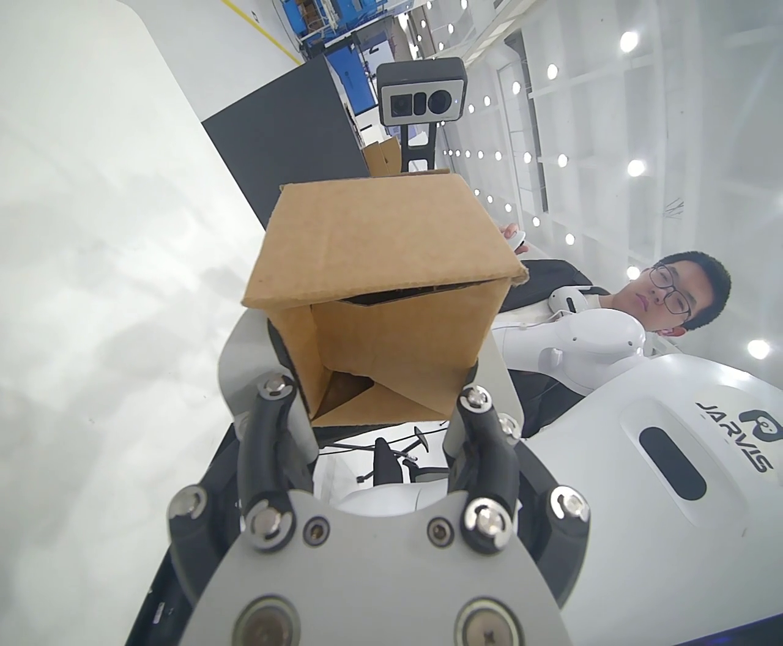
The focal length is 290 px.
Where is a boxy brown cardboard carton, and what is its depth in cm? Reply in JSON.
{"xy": [382, 283], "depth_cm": 8.3}
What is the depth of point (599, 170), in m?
4.332
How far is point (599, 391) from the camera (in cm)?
34.4
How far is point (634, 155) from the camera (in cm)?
377.6
